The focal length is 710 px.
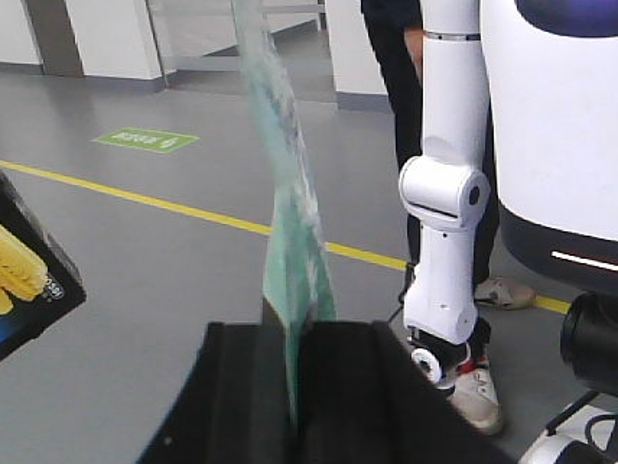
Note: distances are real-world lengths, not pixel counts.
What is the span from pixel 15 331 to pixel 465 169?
0.61 metres

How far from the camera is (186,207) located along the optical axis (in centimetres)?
327.5

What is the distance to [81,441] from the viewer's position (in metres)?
1.90

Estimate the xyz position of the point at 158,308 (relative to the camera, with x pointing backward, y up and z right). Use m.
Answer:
(-2.460, -0.261, -0.517)

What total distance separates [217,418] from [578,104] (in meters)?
0.62

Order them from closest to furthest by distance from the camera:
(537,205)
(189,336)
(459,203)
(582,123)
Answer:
1. (582,123)
2. (537,205)
3. (459,203)
4. (189,336)

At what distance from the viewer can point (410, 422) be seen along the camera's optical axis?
0.286 feet

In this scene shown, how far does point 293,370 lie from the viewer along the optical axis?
0.10 meters

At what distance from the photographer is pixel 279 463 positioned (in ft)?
0.27

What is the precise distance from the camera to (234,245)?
283.0cm

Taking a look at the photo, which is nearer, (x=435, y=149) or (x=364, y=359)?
(x=364, y=359)

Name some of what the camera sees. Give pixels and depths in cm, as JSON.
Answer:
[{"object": "mint-green pouch", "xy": [292, 221], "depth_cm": 11.2}]

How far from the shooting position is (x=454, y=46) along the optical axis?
0.82 meters

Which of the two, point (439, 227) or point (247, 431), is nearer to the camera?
point (247, 431)

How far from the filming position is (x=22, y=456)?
74.23 inches

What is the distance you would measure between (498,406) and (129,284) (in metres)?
1.50

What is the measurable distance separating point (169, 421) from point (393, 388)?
0.03 m

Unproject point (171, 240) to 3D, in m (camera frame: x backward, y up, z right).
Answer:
(-2.949, -0.035, -0.570)
